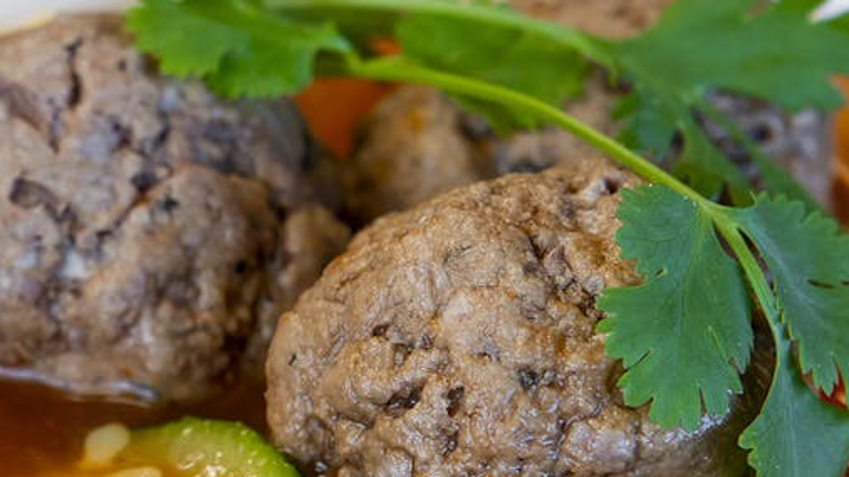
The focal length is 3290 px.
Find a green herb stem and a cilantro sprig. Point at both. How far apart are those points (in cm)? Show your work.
Green herb stem: at (599, 143), depth ≈ 29.7 cm
Cilantro sprig: at (668, 136), depth ≈ 31.6 cm
Difference in the image plane ≈ 0.9 cm
Depth difference = 31.6 − 29.7 = 1.9 cm
Distance = √(difference in the image plane² + depth difference²) = √(0.9² + 1.9²) = 2.1 cm
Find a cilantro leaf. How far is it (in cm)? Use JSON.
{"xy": [752, 44], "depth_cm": 31.9}
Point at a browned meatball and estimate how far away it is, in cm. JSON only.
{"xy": [88, 222], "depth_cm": 30.5}
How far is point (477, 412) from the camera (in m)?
0.276
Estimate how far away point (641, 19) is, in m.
0.327
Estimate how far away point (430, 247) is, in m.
0.281
